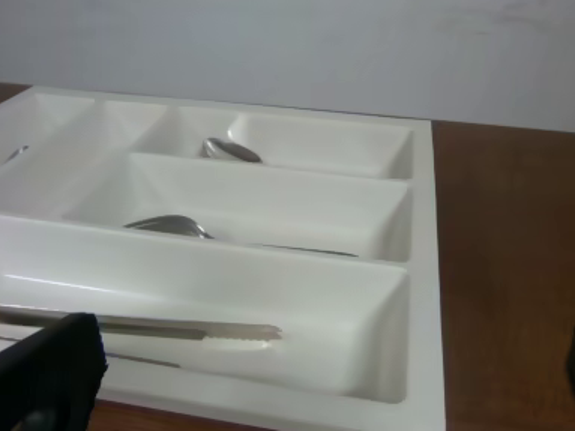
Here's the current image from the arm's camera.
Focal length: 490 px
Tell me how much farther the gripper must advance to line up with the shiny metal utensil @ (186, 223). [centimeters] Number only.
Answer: 25.1
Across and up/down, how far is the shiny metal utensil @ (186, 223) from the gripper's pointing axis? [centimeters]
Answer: 11.3 to the left and 13.1 down
